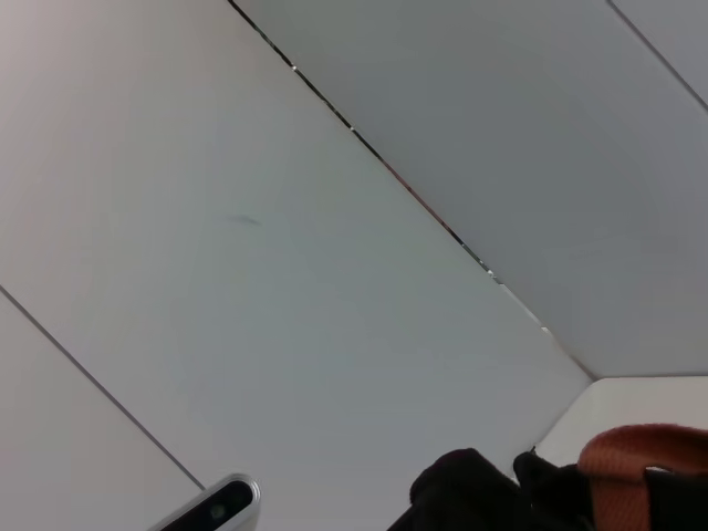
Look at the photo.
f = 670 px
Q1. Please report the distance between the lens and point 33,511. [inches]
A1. It's roughly 26.9 inches from the lens.

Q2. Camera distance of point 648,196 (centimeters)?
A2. About 52.8 centimeters from the camera.

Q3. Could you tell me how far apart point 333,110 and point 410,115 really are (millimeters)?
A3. That's roughly 144 millimeters.

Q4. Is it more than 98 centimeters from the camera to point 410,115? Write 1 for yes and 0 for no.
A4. 0

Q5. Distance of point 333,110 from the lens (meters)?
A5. 0.807 meters from the camera.

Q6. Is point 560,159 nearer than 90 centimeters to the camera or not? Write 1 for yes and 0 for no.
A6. 1

